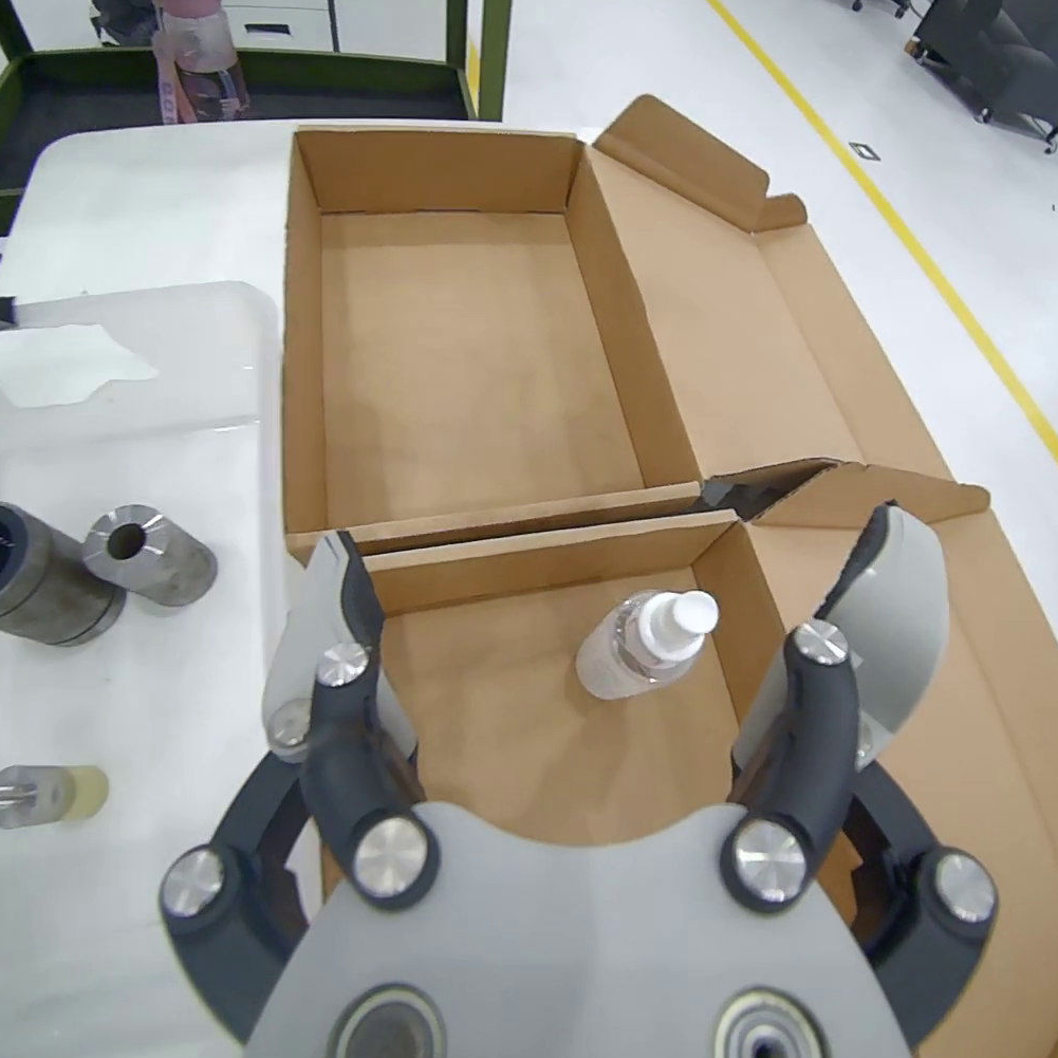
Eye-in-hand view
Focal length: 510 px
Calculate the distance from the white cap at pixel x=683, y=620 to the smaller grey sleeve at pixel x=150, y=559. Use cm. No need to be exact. 24
